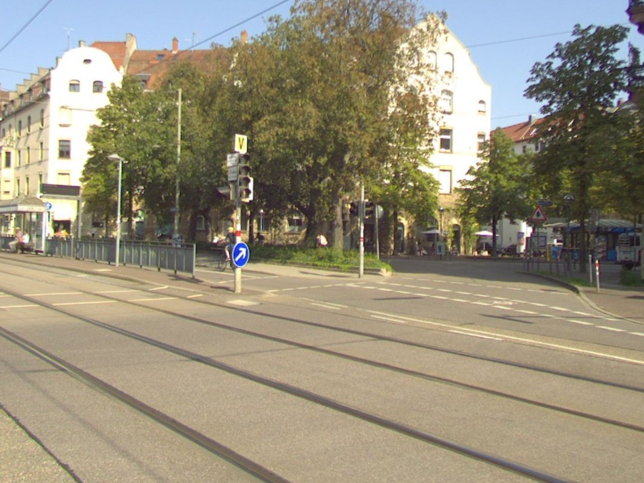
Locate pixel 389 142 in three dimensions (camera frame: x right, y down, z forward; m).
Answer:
(2.89, -4.18, 26.33)

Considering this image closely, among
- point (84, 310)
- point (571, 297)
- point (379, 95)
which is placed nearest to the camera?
point (84, 310)

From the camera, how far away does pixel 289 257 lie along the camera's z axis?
28.3 m

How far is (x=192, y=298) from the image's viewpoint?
13501 millimetres

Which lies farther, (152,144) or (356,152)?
(152,144)

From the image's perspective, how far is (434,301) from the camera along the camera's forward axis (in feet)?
46.2

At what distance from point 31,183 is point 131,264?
169 feet

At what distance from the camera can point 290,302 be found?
42.1 ft

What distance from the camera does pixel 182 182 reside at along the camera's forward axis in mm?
38997

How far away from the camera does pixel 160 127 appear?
39494mm

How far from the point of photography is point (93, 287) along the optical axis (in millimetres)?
15449

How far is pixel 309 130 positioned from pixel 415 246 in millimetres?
30576

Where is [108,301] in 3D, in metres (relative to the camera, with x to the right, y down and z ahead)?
(-4.41, 1.21, 12.31)

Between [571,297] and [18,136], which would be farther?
[18,136]

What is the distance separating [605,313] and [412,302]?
4134 mm

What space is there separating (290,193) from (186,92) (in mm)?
14565

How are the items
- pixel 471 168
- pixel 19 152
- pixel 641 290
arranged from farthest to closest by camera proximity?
pixel 19 152 > pixel 471 168 > pixel 641 290

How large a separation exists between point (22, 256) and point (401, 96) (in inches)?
825

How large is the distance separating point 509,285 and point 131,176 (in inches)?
1173

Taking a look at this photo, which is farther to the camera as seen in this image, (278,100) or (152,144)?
(152,144)

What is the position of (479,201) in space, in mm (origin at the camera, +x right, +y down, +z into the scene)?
(11219, -2826, 44241)

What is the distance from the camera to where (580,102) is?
90.9 feet

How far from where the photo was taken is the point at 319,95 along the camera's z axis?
24.0 meters
